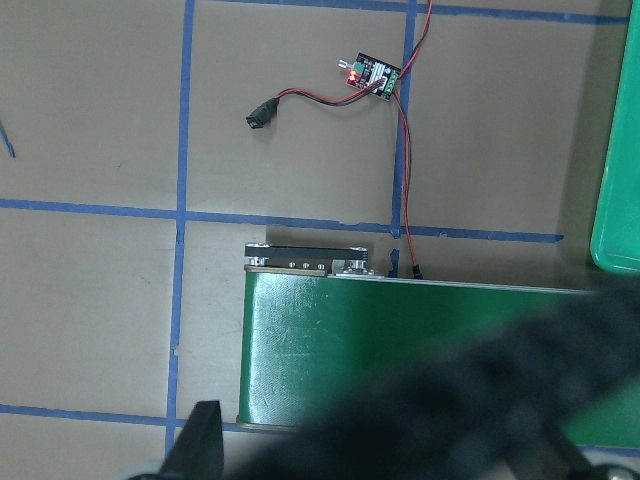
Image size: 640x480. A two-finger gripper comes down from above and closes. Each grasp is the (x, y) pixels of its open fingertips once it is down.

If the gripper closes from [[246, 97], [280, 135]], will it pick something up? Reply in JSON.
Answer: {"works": true}

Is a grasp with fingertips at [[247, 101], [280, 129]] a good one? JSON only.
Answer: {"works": true}

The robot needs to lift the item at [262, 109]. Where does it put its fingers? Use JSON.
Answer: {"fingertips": [[252, 102], [277, 126]]}

